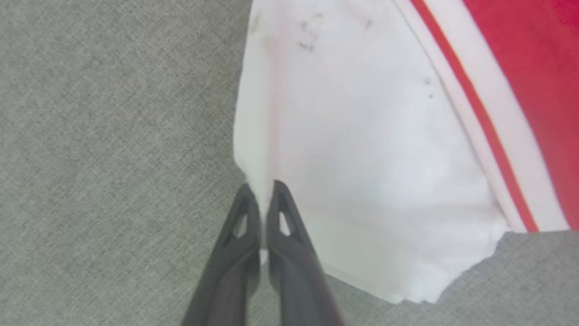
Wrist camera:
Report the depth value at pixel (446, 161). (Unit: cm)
13 centimeters

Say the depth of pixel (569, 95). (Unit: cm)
13 centimeters

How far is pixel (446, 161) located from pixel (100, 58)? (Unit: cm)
14 centimeters

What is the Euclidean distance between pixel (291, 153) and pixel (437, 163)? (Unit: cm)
6 centimeters

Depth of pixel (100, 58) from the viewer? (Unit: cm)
13 centimeters

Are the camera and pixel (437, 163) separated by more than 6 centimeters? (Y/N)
Y

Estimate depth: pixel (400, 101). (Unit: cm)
13 centimeters

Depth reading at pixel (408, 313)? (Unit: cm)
14 centimeters

